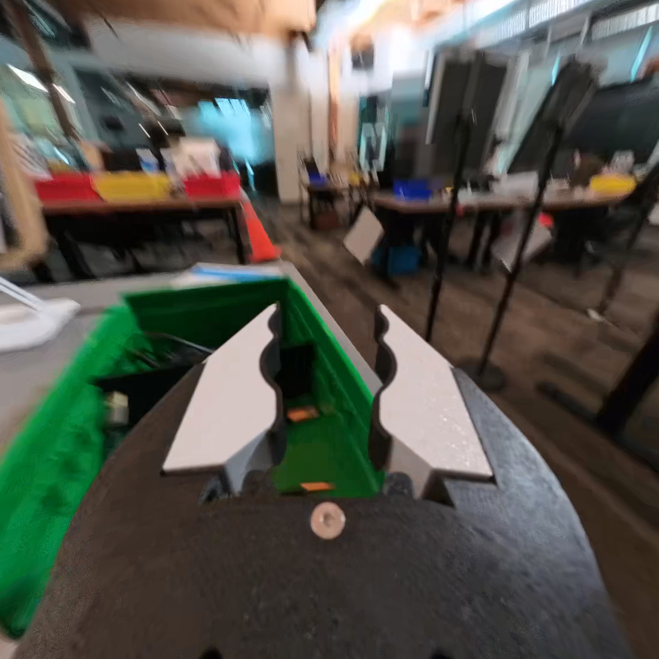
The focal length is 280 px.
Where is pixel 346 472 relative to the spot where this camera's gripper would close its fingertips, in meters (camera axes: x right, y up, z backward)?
(0.015, -0.141, -0.092)

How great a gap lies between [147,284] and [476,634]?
747 millimetres

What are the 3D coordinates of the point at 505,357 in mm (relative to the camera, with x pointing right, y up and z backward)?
(1027, -164, -1618)

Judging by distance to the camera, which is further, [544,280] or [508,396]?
[544,280]

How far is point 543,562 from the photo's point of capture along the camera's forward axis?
4.8cm

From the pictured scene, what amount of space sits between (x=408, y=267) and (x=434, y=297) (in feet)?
5.787

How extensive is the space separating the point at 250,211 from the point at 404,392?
3.274 m

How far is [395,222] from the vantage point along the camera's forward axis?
243.6 cm

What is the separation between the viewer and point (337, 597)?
4.1 centimetres

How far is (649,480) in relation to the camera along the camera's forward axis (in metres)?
0.994

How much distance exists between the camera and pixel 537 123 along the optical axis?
894mm

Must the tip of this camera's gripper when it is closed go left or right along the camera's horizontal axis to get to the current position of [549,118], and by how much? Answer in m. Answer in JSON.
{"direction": "right", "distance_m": 0.713}

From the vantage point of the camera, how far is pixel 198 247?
3514 mm

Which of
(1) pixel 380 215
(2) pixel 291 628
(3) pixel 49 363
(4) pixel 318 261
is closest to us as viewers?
(2) pixel 291 628

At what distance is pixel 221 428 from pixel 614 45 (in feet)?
24.351

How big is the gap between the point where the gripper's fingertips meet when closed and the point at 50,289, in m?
0.757

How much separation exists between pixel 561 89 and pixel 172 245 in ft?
12.537

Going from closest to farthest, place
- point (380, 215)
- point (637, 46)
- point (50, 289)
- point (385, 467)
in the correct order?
point (385, 467), point (50, 289), point (380, 215), point (637, 46)

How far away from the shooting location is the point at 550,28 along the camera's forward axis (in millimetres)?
4694

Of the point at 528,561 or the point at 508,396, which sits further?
the point at 508,396

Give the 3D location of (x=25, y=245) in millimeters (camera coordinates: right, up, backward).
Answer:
(-397, 109, -362)

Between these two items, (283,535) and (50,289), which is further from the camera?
(50,289)

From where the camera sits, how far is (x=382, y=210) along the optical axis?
2507 millimetres

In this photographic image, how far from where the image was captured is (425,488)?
0.066 m

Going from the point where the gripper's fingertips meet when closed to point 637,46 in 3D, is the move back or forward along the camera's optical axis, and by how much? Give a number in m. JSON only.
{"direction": "forward", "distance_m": 3.844}

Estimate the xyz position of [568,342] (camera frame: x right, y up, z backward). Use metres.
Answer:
(1.515, -0.082, -1.755)

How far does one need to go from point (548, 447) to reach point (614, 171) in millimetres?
4384
